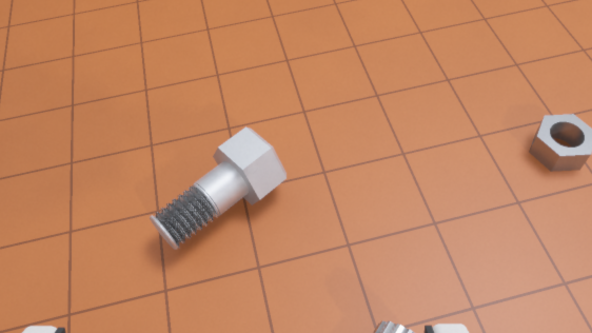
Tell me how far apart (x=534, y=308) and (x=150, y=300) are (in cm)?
16.9

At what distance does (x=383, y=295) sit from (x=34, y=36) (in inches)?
11.03

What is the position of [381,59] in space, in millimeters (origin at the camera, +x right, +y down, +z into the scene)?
(52, -65, 308)

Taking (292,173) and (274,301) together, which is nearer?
(274,301)

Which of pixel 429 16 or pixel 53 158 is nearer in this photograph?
pixel 53 158

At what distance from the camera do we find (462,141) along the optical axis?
0.882 feet

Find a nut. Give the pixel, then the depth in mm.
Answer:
(568, 134), 260 mm

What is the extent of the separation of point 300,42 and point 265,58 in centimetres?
2.5

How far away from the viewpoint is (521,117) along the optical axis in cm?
27.6

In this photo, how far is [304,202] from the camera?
253 mm

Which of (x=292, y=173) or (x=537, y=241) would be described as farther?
(x=292, y=173)

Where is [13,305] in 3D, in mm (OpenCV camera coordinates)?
(-128, 63, 232)

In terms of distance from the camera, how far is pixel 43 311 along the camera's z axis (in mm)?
229

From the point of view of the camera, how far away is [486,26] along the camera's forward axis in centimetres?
31.9

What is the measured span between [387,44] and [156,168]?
6.19 inches

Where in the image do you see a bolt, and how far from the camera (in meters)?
(222, 187), 0.233 meters

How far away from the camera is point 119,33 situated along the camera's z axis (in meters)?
0.336

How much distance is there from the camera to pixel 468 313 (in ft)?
0.709

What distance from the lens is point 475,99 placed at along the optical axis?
0.285 m
